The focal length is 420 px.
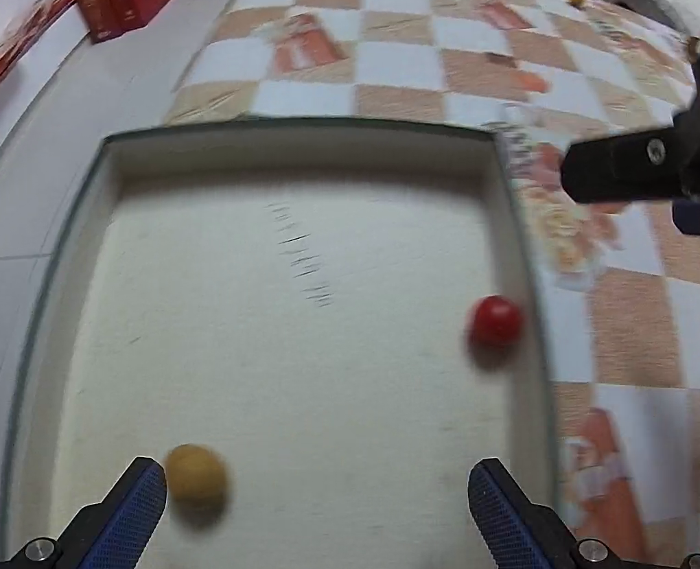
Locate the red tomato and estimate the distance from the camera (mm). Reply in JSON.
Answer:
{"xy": [496, 320], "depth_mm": 167}

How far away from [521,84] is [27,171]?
4.754ft

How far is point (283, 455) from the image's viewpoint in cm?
15.2

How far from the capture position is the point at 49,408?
0.485ft

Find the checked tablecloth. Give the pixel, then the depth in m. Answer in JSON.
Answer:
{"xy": [635, 317], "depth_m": 0.188}

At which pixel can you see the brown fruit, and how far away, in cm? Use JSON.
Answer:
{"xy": [196, 482], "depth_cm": 12.8}

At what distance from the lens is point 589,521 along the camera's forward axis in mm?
142

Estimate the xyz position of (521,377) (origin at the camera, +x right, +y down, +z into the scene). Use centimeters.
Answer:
(7.1, 3.6, 16.1)

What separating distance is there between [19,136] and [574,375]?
1783 mm

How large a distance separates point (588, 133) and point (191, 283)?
274 mm

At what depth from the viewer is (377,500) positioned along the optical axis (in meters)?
0.146

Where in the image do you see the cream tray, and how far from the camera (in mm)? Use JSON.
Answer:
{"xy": [107, 262], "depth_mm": 195}

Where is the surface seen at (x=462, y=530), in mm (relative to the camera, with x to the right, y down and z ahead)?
(46, 94, 141)

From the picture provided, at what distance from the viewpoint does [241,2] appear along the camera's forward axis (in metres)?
0.345

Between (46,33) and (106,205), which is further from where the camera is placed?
(46,33)

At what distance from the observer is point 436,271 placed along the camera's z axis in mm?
194

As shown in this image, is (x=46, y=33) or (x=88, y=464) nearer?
(x=88, y=464)

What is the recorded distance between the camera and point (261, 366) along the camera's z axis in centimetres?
17.0

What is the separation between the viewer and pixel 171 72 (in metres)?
1.264

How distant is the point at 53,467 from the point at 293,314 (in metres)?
0.134

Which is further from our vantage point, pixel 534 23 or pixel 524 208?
pixel 534 23
